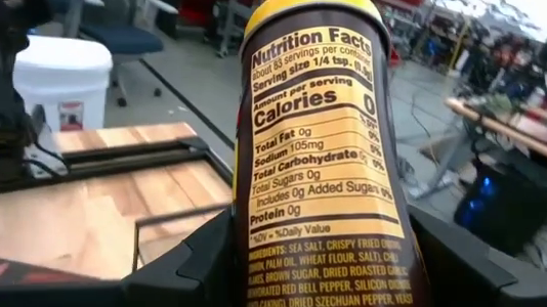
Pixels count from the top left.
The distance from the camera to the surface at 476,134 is 2.28 metres.
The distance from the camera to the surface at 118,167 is 0.67 metres.
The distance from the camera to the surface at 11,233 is 0.50 metres.
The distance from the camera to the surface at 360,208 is 0.07 metres.
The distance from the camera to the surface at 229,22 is 3.93 metres.
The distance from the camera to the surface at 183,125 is 0.91 metres.
